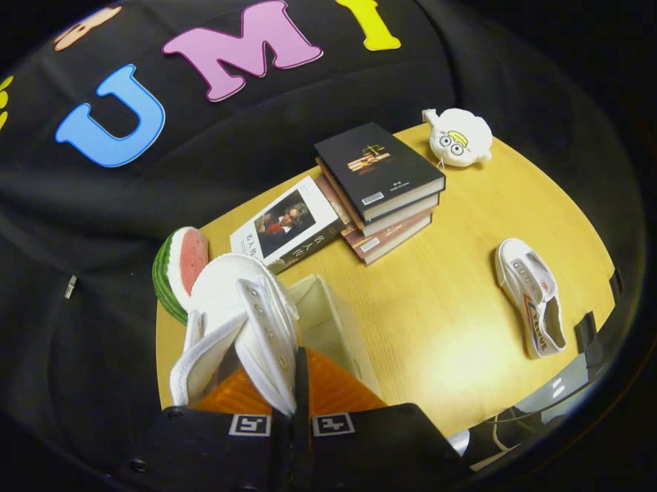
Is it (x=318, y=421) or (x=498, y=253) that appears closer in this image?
(x=318, y=421)

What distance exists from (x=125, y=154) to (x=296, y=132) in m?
0.52

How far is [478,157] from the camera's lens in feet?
1.49

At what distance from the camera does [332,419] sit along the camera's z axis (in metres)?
0.06

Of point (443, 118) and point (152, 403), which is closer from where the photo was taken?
point (443, 118)

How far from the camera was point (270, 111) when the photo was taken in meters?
0.58

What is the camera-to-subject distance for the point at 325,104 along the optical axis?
24.50 inches

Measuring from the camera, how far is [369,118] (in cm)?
71.4

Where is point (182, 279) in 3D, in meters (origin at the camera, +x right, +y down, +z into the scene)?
(-0.317, 0.085, 0.462)

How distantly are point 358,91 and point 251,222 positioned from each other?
580mm

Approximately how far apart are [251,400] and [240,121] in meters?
0.71

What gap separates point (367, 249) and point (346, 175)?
0.533 feet

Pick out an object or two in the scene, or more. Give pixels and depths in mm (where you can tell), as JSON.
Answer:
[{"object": "watermelon-slice toy", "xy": [181, 270], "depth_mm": 472}, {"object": "white canvas shoe", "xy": [247, 319]}, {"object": "small white plush toy", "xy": [457, 137], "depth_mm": 448}, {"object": "single book", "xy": [289, 224], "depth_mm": 494}]

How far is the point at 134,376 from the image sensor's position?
0.61m

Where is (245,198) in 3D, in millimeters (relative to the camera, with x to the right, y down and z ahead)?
(-274, -187, 769)

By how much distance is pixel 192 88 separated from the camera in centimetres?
42.2

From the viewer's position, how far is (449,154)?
477mm

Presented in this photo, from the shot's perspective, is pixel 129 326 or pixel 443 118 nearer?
pixel 443 118
